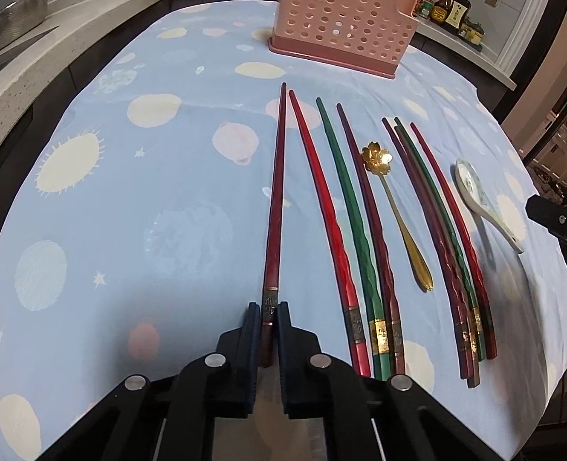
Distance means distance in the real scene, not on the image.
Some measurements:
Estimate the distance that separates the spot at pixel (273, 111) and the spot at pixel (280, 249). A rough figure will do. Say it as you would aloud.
one hundred twenty-eight millimetres
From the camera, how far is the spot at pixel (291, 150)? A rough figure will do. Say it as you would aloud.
one hundred eighty-six millimetres
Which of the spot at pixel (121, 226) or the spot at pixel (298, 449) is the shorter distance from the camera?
the spot at pixel (298, 449)
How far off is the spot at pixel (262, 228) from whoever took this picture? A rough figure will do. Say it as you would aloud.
one hundred fifty millimetres
